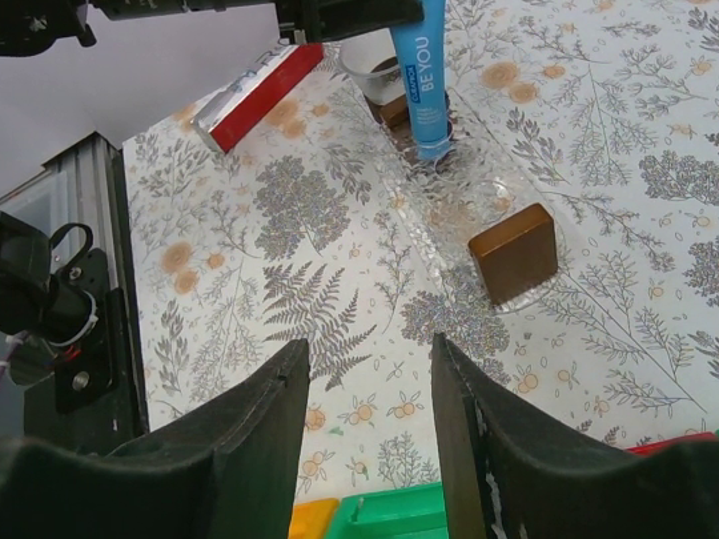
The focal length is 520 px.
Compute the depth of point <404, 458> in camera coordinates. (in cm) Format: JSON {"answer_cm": 39.0}
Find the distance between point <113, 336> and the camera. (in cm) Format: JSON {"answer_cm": 55.1}
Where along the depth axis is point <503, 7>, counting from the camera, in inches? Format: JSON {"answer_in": 24.2}
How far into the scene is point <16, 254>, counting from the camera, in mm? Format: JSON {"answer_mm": 480}
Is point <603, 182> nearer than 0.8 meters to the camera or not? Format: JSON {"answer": true}
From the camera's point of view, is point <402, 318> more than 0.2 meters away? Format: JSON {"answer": true}
